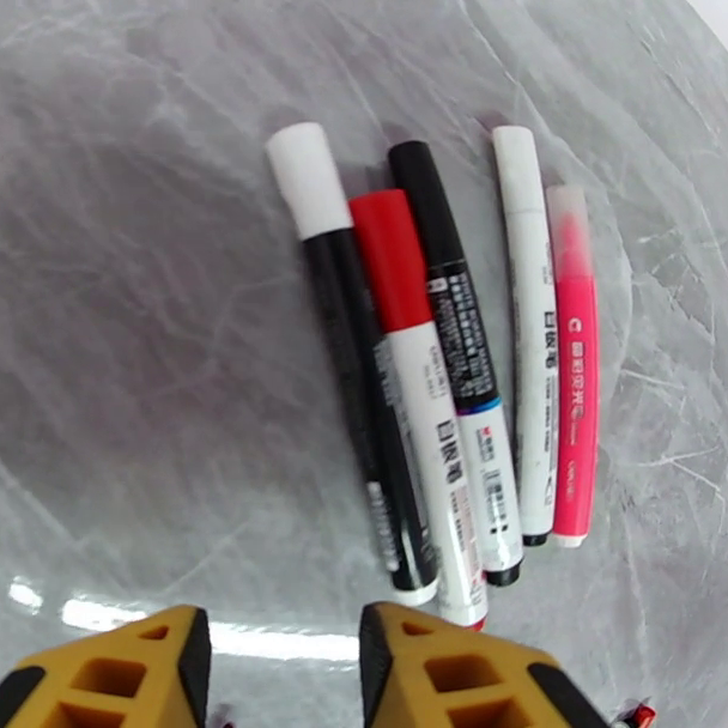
Query: Pushing the white-barrelled plastic marker pen at pixel column 521, row 188 from its right side in the image, would it travel toward the middle or the edge of the photo?
Result: The middle.
Query: If one person said the white plastic cap at pixel column 298, row 150 is left of the white-barrelled plastic marker pen at pixel column 521, row 188 and another said the white-barrelled plastic marker pen at pixel column 521, row 188 is left of the white plastic cap at pixel column 298, row 150, which claim would be right, the second claim or the first claim?
Result: The first claim.
